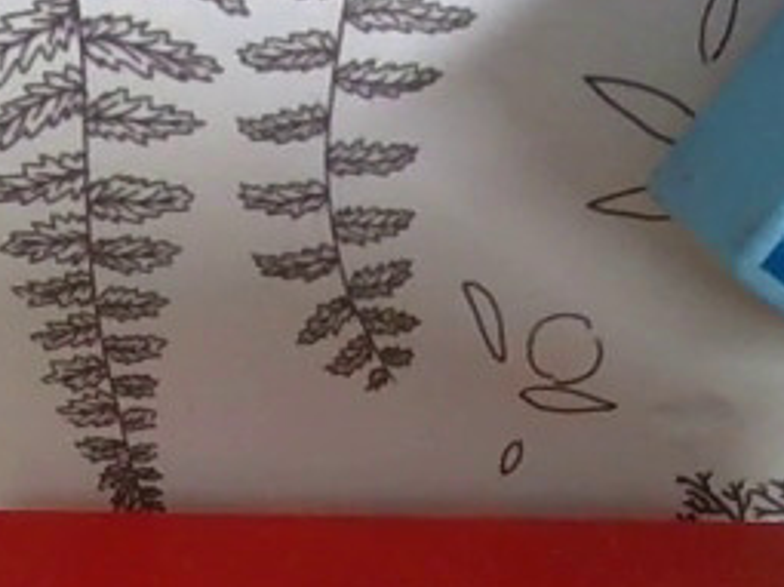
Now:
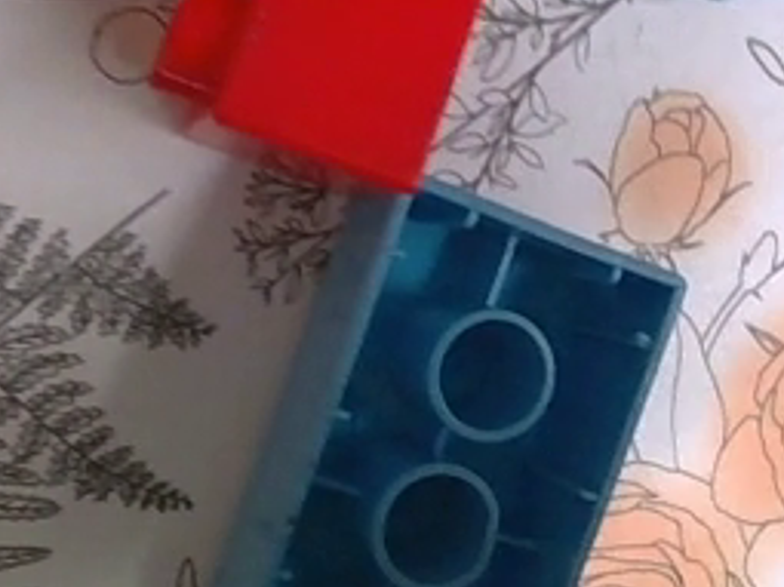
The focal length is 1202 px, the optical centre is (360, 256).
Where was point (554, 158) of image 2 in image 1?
out of view
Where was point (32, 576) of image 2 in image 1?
out of view
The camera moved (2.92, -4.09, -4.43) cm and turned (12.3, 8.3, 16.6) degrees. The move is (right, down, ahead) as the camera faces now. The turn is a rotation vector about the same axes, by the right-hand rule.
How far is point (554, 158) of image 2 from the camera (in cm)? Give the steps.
Same point in image 1: out of view, so can't triangulate
Depth ≈ 14.2 cm
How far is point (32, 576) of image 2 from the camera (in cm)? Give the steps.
Same point in image 1: out of view, so can't triangulate
Depth ≈ 13.0 cm
